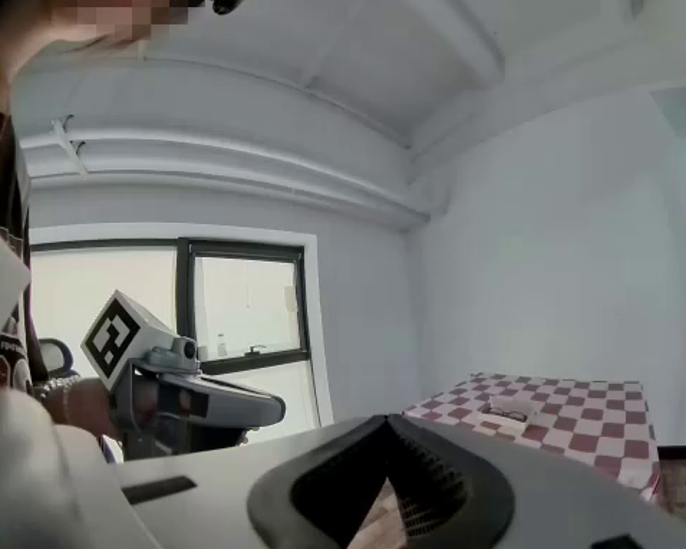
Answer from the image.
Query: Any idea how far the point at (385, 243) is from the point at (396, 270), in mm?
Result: Roughly 291 mm
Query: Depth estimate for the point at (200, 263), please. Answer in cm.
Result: Roughly 151.7 cm
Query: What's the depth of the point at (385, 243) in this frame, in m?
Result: Roughly 2.096 m
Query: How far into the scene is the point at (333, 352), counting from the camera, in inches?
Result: Roughly 61.4 in
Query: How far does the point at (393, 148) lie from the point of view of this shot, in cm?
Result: Roughly 242.2 cm
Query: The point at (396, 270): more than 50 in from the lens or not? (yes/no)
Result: Yes
